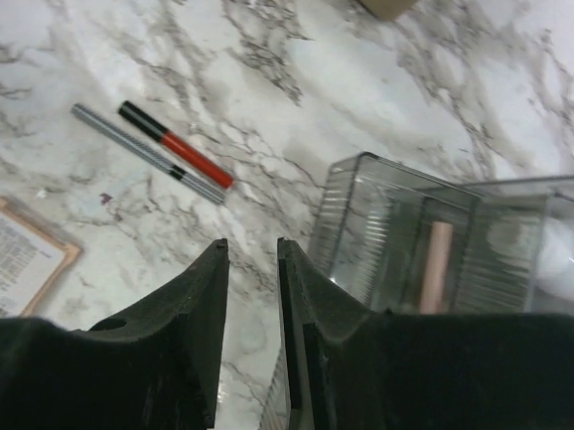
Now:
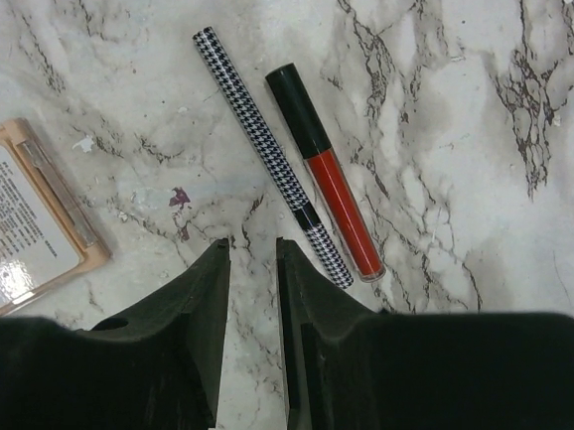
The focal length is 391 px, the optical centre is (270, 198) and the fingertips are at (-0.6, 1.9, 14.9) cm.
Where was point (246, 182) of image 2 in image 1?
[138, 172]
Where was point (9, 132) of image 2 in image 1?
out of view
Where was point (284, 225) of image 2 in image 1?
[171, 186]
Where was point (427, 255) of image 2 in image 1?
[261, 164]
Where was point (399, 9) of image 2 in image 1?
[169, 50]
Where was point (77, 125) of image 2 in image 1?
[32, 186]
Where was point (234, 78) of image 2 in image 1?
[105, 123]
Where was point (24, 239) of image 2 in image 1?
[28, 256]
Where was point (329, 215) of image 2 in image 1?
[192, 168]
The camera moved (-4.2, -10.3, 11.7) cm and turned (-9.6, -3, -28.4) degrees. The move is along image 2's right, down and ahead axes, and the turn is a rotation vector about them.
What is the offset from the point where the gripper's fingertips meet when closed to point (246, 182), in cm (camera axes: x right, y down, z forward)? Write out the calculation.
Match in image 1: (138, 172)
Lens distortion: small
Corrected for the turn = (138, 172) rotated by (9.6, 3, 28.4) degrees = (200, 51)
Shift in y = 51 - 182 = -131 px
Pixels from centre = 51 - 198 = -147 px
Depth = (focal length * move down - pixels from centre * move ahead) / shift = (391 * (-10.3) - (-147) * 11.7) / (-131) = (-4027.3 - (-1719.9)) / (-131) = -2307.4 / (-131) = 17.6 cm
Right of the camera = (x - centre x) * depth / focal length = (246 - 270) * 17.6 / 391 = -1.1 cm
Down from the camera = (y - centre y) * depth / focal length = (182 - 198) * 17.6 / 391 = -0.7 cm
From the fingertips = (right, down, depth) - fingertips = (-1.1, -0.7, 17.6) - (-0.6, 1.9, 14.9) = (-0.5, -2.6, 2.7) cm
Would the fingertips close on that exact spot? no
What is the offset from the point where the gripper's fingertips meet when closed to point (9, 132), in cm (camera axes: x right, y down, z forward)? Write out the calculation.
Match in image 1: out of view, so can't triangulate
Depth by eye ≈ 15.2 cm
Right of the camera ≈ -10.3 cm
Down from the camera ≈ -2.6 cm
From the fingertips = (right, down, depth) - fingertips = (-10.3, -2.6, 15.2) - (-0.6, 1.9, 14.9) = (-9.7, -4.5, 0.3) cm
Would the fingertips close on that exact spot? no
